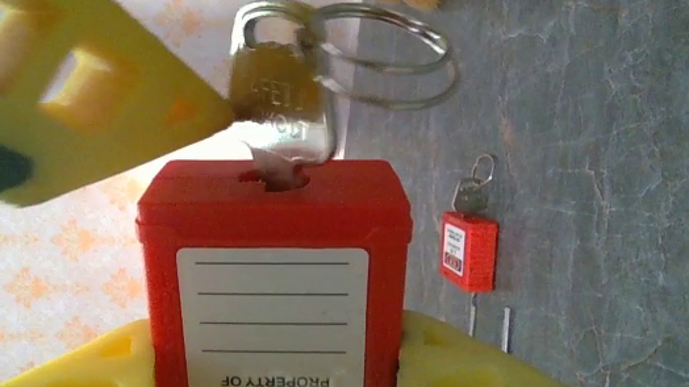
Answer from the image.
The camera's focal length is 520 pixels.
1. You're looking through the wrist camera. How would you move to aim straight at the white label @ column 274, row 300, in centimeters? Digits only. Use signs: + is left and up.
(0.1, 2.1)
